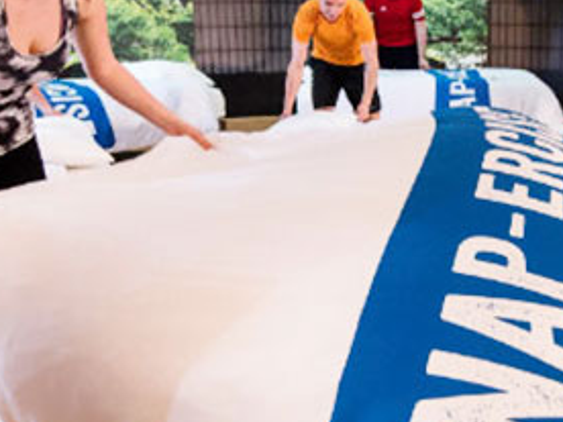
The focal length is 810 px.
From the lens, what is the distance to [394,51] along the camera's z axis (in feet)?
18.6

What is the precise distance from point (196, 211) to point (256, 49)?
7.03 m

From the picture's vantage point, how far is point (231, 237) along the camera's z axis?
3.81ft

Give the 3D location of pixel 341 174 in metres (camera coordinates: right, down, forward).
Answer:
(0.11, -0.06, 1.40)

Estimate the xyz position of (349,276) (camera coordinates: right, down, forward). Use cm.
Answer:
(9, 9, 107)

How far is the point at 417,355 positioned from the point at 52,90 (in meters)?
4.48

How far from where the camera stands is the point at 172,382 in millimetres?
959

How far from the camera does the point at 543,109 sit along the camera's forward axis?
5468 mm

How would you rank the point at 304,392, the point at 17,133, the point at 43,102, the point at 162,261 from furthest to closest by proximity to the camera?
the point at 43,102
the point at 17,133
the point at 162,261
the point at 304,392

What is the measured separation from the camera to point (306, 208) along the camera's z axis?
126 cm

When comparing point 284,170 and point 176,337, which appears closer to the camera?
point 176,337

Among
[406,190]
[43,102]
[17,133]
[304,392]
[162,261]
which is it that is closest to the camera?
[304,392]

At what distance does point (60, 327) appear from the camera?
1.01 metres

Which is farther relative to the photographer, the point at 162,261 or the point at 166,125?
the point at 166,125

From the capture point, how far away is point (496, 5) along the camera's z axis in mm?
7904

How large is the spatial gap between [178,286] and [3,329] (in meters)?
0.21

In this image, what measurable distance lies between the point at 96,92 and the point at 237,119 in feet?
9.48

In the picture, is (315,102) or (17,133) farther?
(315,102)

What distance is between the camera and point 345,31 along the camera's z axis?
13.4 ft

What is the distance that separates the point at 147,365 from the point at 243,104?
7.25m

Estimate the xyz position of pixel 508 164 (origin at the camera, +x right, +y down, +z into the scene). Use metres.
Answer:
(0.41, -0.08, 1.42)

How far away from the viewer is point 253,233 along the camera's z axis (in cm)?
118

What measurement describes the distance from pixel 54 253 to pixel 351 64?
332 cm
